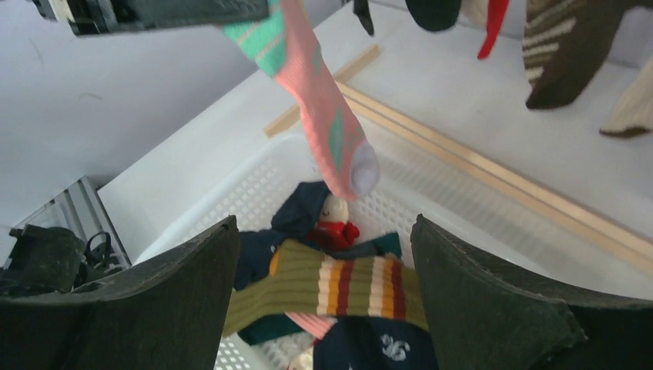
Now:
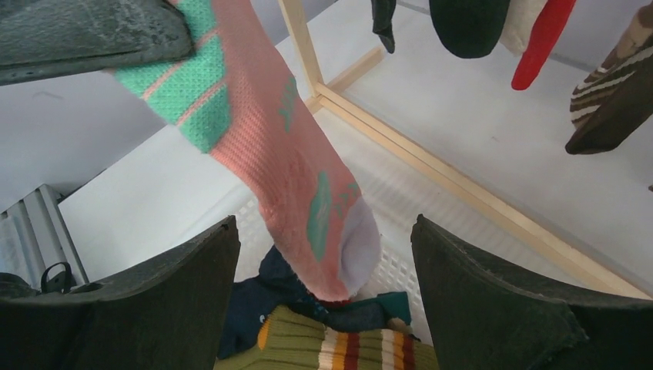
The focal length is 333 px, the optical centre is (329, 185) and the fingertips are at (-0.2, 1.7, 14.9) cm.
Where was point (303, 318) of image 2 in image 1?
[307, 248]
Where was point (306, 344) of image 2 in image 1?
[310, 266]
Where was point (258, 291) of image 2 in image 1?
[269, 233]
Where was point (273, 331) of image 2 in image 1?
[282, 258]
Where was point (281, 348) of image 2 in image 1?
[288, 270]
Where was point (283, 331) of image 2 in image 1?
[290, 257]
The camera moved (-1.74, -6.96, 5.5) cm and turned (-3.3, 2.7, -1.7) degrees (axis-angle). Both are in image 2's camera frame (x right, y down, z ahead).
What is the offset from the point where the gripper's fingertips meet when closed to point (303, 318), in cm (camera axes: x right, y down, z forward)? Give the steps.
In image 1: (307, 248)
Lens distortion: small
With the camera's turn undone = (307, 248) rotated by (3.3, -2.7, 1.7) degrees = (290, 228)
Disparity in y = 228 - 318 = -90 px
Pixels from centre = 228 - 185 = 43 px
Depth = (focal length * move down - pixels from centre * move ahead) / disparity = (333 * (-6.96) - 43 * 5.5) / (-90) = (-2317.68 - 236.5) / (-90) = -2554.18 / (-90) = 28.4 cm
Right of the camera = (x - centre x) * depth / focal length = (303 - 329) * 28.4 / 333 = -2.2 cm
Down from the camera = (y - centre y) * depth / focal length = (318 - 185) * 28.4 / 333 = 11.3 cm
From the fingertips = (right, down, depth) - fingertips = (-2.2, 11.3, 28.4) - (-0.2, 1.7, 14.9) = (-2.0, 9.6, 13.5) cm
Between the fingers? no
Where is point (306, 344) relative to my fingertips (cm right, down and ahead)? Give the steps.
In image 1: (310, 266)
Lens distortion: small
With the camera's turn undone = (310, 266) rotated by (3.3, -2.7, 1.7) degrees = (292, 245)
Disparity in y = 245 - 344 = -99 px
Pixels from centre = 245 - 185 = 60 px
Depth = (focal length * move down - pixels from centre * move ahead) / disparity = (333 * (-6.96) - 60 * 5.5) / (-99) = (-2317.68 - 330) / (-99) = -2647.68 / (-99) = 26.7 cm
Right of the camera = (x - centre x) * depth / focal length = (306 - 329) * 26.7 / 333 = -1.8 cm
Down from the camera = (y - centre y) * depth / focal length = (344 - 185) * 26.7 / 333 = 12.7 cm
From the fingertips = (right, down, depth) - fingertips = (-1.8, 12.7, 26.7) - (-0.2, 1.7, 14.9) = (-1.6, 11.0, 11.8) cm
Between the fingers? no
